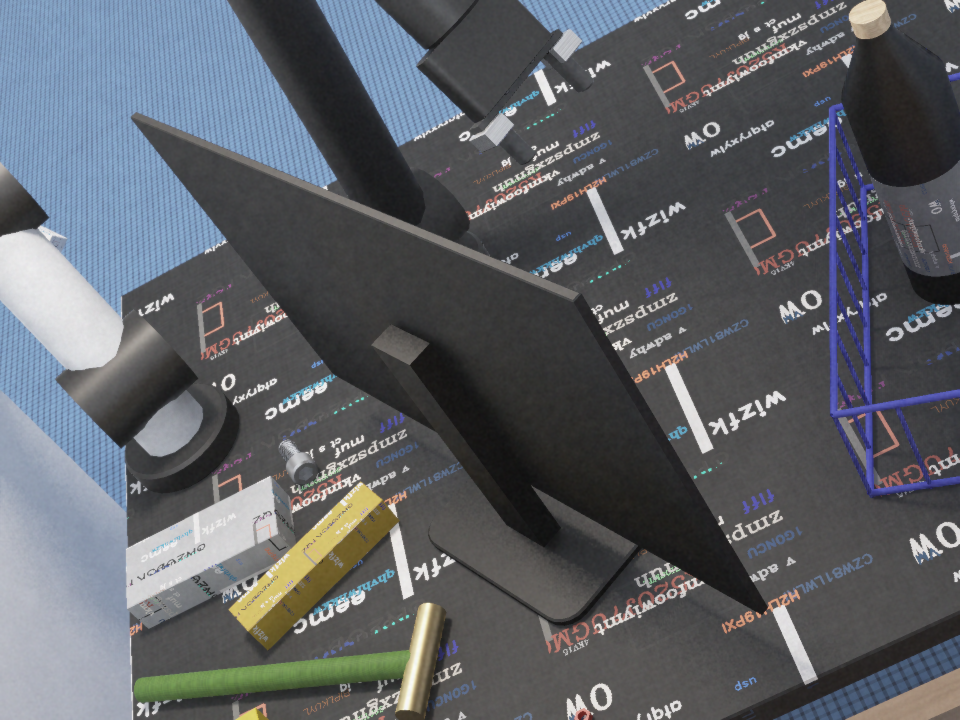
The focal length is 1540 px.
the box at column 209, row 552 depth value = 1.59 m
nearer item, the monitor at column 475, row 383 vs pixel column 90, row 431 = The monitor at column 475, row 383
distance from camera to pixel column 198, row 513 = 1.64 m
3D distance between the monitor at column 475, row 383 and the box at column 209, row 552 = 0.46 m
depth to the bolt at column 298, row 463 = 1.63 m
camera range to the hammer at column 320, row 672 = 1.44 m
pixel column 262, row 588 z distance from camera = 1.52 m
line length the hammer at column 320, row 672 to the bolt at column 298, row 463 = 0.27 m
